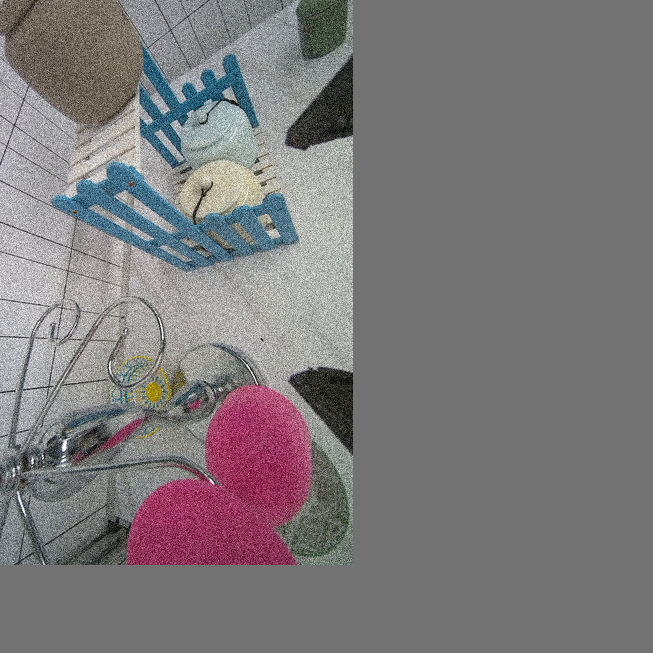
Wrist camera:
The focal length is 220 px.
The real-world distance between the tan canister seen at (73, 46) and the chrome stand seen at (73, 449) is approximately three hundred twenty-five millimetres.
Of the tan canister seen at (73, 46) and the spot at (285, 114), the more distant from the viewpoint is the spot at (285, 114).
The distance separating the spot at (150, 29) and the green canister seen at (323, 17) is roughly four hundred fifty-two millimetres.
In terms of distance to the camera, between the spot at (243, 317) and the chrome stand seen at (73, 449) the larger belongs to the spot at (243, 317).
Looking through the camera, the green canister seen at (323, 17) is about three hundred eighty-four millimetres away.
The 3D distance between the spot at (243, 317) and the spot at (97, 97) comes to three hundred sixty-one millimetres.
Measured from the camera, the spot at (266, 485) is one hundred sixty-one millimetres away.
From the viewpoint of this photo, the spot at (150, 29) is five hundred eighty-five millimetres away.
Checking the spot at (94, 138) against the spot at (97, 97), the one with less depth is the spot at (97, 97).
